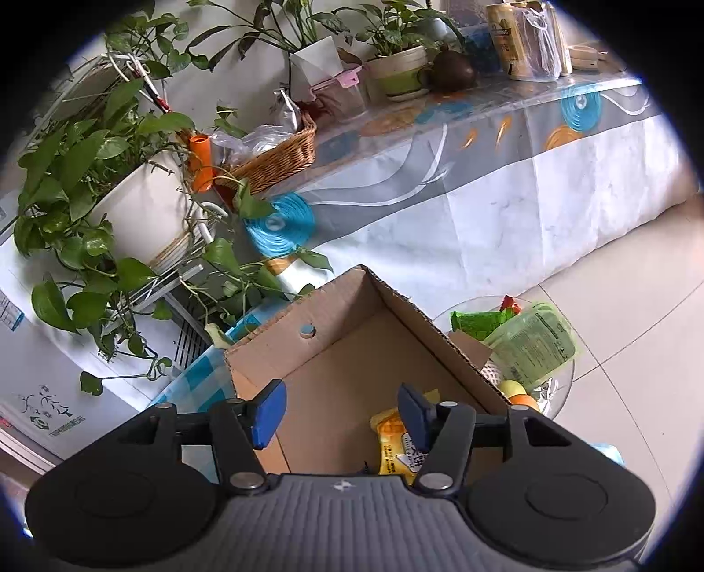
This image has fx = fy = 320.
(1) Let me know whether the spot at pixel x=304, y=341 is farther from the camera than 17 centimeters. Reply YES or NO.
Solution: YES
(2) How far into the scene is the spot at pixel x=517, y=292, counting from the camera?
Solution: Maybe 62.6 centimeters.
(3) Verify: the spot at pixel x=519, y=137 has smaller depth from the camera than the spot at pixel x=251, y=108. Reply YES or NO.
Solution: YES
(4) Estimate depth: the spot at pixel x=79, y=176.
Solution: Looks like 26.6 centimeters.
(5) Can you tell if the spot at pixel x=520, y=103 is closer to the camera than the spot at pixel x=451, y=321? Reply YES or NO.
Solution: YES
